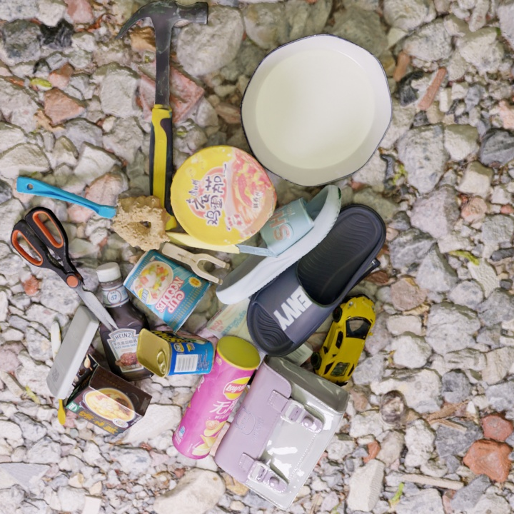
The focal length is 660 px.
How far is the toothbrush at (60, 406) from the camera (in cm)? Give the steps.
Edges: (54, 321), (63, 425)
Real size across the view ≈ 17.7 cm
Size in the image = √((63 − 54)² + (425 − 321)²) = 104 px
Distance from the camera = focal length × real size / size in the image = 660 × 17.7 / 104 = 112.3 cm
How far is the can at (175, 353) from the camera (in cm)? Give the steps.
Edges: (136, 351), (213, 359)
Real size across the view ≈ 11.8 cm
Size in the image = √((213 − 136)² + (359 − 351)²) = 77 px
Distance from the camera = focal length × real size / size in the image = 660 × 11.8 / 77 = 101.1 cm
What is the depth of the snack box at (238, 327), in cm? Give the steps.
Edges: (207, 322), (312, 353)
Real size across the view ≈ 17.5 cm
Size in the image = √((312 − 207)² + (353 − 322)²) = 109 px
Distance from the camera = focal length × real size / size in the image = 660 × 17.5 / 109 = 106.0 cm
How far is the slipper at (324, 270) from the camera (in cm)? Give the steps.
Edges: (253, 343), (381, 217)
Real size across the view ≈ 26.1 cm
Size in the image = √((381 − 253)² + (343 − 217)²) = 180 px
Distance from the camera = focal length × real size / size in the image = 660 × 26.1 / 180 = 95.7 cm
